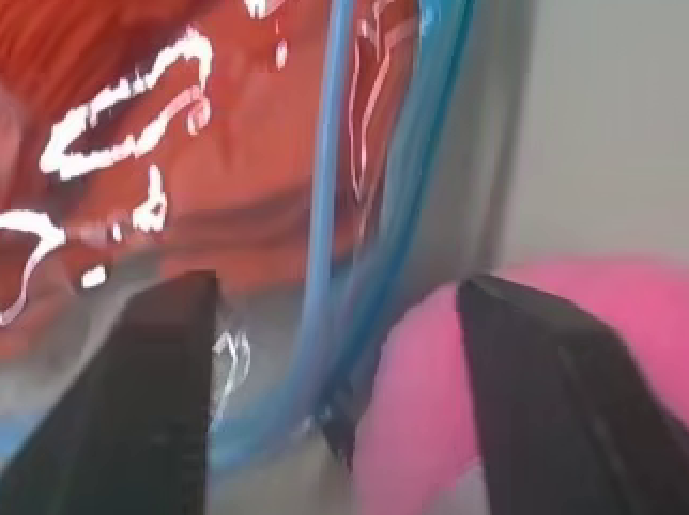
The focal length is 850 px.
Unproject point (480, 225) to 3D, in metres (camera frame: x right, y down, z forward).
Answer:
(0.027, -0.007, 0.174)

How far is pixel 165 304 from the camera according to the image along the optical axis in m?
0.090

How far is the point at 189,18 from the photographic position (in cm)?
16.1

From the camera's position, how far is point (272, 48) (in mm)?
154

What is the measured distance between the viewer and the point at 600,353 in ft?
0.250

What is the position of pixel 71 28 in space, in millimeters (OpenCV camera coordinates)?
(-53, -44, 159)

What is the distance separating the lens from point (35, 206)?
166mm

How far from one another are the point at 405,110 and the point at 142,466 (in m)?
0.094

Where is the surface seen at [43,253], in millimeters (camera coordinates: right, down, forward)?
(-60, -1, 166)

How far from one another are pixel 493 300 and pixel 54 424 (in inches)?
1.91

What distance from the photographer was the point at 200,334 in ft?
0.280

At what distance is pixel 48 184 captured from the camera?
6.49 inches

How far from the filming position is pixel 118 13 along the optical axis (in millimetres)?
159

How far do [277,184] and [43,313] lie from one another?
5.9cm

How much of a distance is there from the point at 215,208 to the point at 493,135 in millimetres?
62

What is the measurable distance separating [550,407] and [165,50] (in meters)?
0.113

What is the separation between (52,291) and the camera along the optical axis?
0.549 feet
